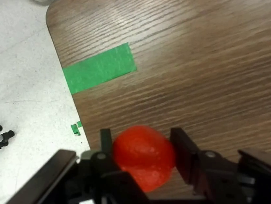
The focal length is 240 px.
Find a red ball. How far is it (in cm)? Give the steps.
Position in the image: (143, 157)
Endpoints: (122, 131), (169, 179)
Size in the image = √((169 - 122)² + (179 - 131)²) = 67 px
Real size ≈ 4.1 cm
Distance from the camera = focal length · real size / size in the image = 240 · 4.1 / 67 = 14.7 cm
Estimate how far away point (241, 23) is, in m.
0.17
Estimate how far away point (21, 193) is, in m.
0.10
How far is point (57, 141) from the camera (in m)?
0.90
